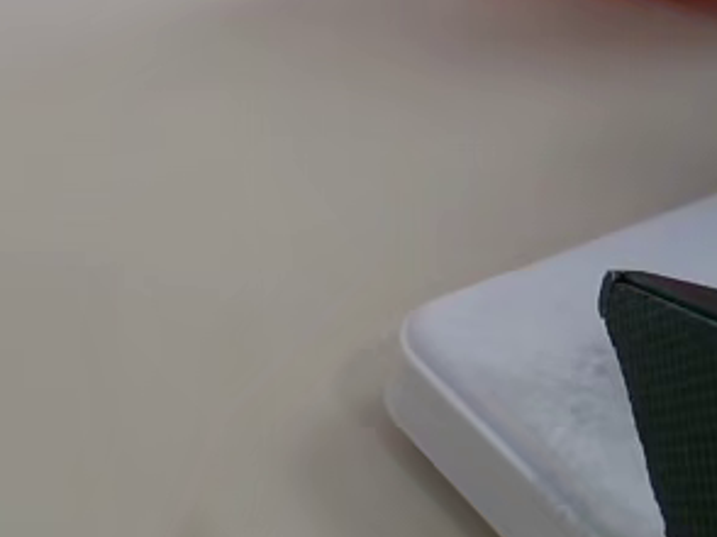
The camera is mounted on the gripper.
Along the viewing direction, how far away is the box at [537, 377] in m? Answer: I'd say 0.203 m.
Find the depth of the spot at pixel [649, 245]. Give it in m. Answer: 0.249 m from the camera.
Which has the lower depth value, the spot at pixel [659, 360] or the spot at pixel [557, 528]? Answer: Should be the spot at pixel [659, 360].
what depth is the spot at pixel [525, 411] at
Give it in m. Answer: I'd say 0.195 m.
Work out how far the box at [537, 377] is from the spot at pixel [545, 411]. Give it in m. Answer: They're about 0.009 m apart.
How far does the camera sit from the spot at pixel [545, 411] in m? Answer: Approximately 0.195 m.
